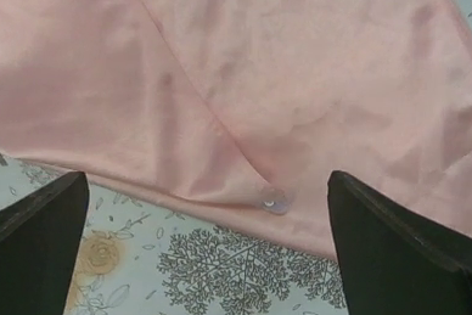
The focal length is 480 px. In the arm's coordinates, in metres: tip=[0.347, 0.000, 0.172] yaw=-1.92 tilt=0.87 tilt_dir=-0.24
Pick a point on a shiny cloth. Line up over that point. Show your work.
Shiny cloth: at (217, 24)
Going straight down, the gripper lands at: (238, 152)
Gap right in the image ~ -0.014 m
Gap up in the image ~ 0.079 m
Image right, in the arm's axes = (cos(yaw), sin(yaw)) = (cos(-1.92), sin(-1.92)) = (-0.342, -0.940)
Image up, in the arm's axes = (-sin(yaw), cos(yaw)) = (0.940, -0.342)
Move = gap right * image right + gap up * image up = -0.014 * (-0.342, -0.940) + 0.079 * (0.940, -0.342) = (0.079, -0.014) m
New position = tip + move = (0.347, 0.000) + (0.079, -0.014) = (0.426, -0.014) m
Distance to move = sqrt(0.079**2 + (-0.014)**2) = 0.080 m
Lined up already (within 0.02 m)? 0.080 >= 0.02, so no
